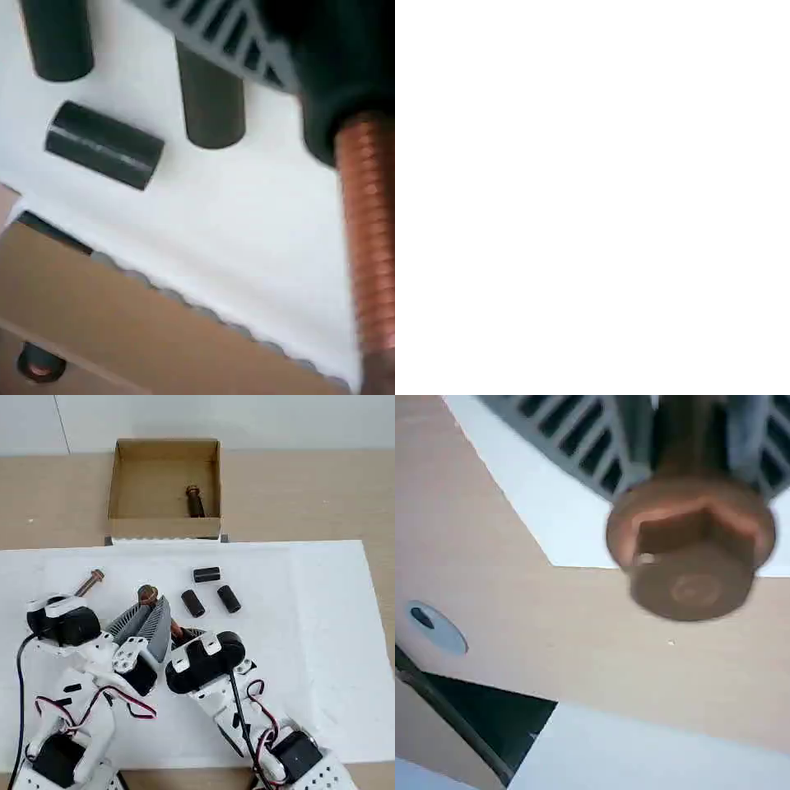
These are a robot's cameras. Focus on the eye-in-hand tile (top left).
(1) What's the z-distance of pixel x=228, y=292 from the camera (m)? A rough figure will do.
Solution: 0.21
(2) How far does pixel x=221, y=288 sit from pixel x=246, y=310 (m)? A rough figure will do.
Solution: 0.02
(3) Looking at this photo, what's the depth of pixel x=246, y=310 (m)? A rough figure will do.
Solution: 0.21
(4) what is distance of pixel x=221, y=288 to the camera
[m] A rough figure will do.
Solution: 0.21
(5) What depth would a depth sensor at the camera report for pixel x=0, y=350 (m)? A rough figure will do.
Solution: 0.19
